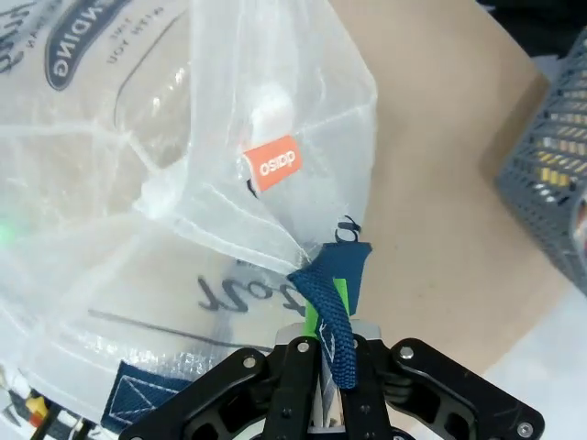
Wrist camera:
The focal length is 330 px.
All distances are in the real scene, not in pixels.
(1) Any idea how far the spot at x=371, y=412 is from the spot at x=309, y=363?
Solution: Looks like 1.0in.
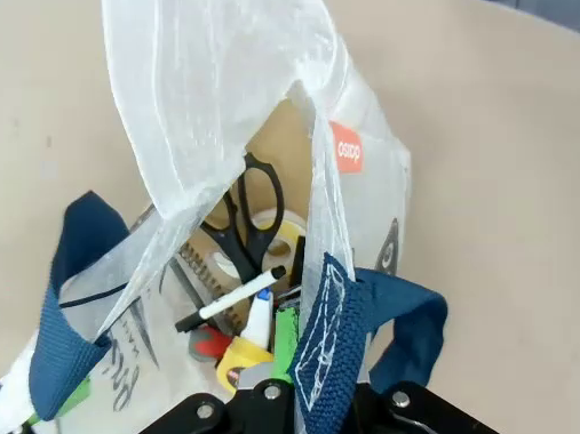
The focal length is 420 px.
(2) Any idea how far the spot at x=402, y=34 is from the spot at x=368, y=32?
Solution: Looks like 1.2in.
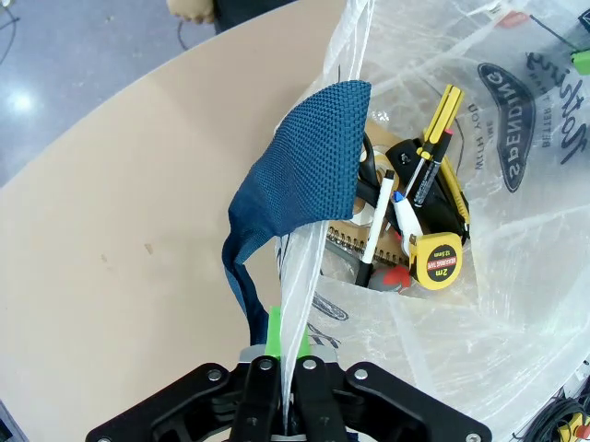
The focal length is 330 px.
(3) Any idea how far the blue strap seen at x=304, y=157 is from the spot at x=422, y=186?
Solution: Looks like 6.1in.
